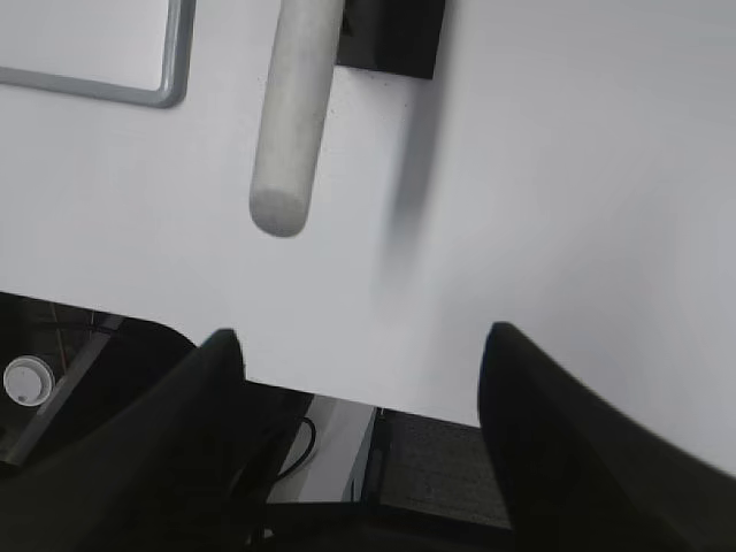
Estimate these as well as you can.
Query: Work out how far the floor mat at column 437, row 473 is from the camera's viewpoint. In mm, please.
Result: 1117 mm
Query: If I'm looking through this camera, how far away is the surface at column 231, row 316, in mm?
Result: 334 mm
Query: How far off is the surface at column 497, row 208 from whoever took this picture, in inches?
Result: 12.4 in
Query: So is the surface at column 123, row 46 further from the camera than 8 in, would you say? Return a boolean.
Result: True
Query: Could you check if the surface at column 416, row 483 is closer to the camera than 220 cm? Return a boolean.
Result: True
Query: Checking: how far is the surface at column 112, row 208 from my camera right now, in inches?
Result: 13.0 in
